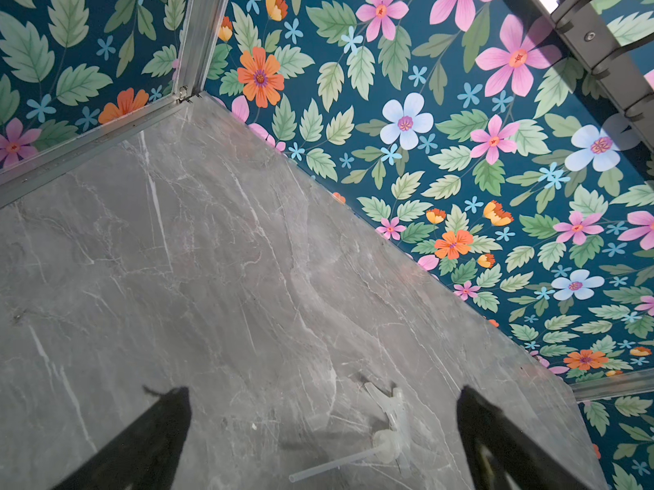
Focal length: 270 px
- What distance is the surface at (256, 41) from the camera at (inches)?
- 17.9 in
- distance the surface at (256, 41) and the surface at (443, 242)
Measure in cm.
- 50.4 cm
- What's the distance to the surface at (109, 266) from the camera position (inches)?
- 10.8 in
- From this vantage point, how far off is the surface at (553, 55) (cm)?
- 37.3 cm
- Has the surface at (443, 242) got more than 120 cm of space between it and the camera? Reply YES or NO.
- NO
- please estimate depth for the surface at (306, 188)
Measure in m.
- 0.520 m
